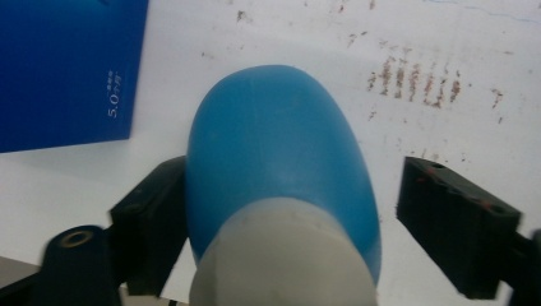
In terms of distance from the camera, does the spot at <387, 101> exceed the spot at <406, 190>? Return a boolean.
true
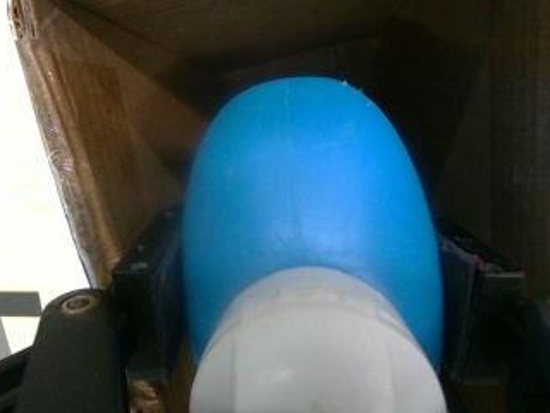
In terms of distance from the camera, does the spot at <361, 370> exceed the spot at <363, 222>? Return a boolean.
false
